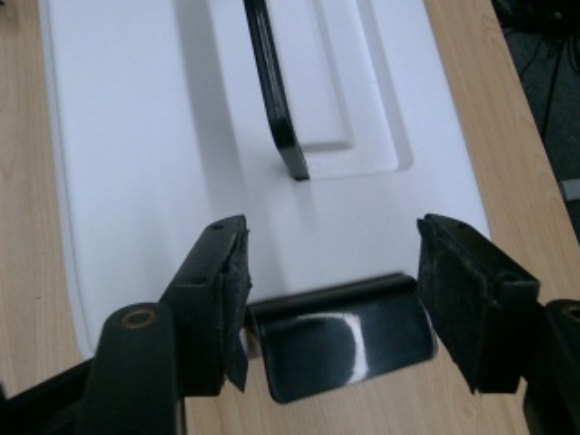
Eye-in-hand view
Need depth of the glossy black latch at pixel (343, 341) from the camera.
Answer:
~141mm.
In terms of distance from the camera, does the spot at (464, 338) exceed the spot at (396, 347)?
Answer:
No.
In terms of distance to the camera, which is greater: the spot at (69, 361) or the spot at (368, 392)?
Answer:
The spot at (368, 392).
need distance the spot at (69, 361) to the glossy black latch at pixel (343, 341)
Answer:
~195mm.
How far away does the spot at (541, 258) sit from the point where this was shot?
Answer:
~370mm.
